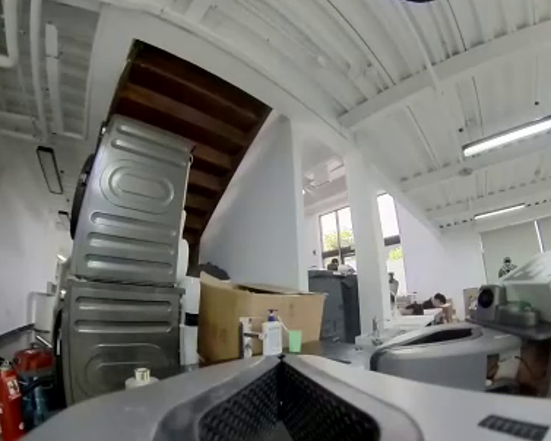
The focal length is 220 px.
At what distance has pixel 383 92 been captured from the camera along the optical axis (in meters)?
1.887

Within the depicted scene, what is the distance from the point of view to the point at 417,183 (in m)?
3.299

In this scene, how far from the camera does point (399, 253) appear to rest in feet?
18.153

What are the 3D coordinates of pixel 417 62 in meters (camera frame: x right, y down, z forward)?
(1.216, -1.417, 1.520)

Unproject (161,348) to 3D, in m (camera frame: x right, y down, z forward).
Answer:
(-0.522, 0.571, 0.837)

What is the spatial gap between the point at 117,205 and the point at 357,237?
77.97 inches

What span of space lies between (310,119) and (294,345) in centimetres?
187.3

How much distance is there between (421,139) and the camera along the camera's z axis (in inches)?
96.93

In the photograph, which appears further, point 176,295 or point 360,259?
point 360,259

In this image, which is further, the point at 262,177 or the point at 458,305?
the point at 458,305

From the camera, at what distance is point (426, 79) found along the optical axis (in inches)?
61.58

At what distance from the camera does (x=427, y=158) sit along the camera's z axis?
111.83 inches

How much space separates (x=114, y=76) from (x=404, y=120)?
2.833 meters

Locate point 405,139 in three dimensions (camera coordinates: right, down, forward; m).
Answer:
(1.656, -1.072, 2.530)

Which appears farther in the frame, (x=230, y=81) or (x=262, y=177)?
(x=262, y=177)

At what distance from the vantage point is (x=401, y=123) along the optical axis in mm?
2283

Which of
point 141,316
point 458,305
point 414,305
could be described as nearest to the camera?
point 141,316

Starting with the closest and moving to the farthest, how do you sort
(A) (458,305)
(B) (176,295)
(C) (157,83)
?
(B) (176,295)
(C) (157,83)
(A) (458,305)

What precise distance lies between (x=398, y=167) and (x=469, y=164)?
1.061 meters

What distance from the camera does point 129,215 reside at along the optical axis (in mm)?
915

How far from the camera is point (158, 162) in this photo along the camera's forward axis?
1.075 meters

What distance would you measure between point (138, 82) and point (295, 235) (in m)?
1.755

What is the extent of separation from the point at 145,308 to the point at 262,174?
1556mm
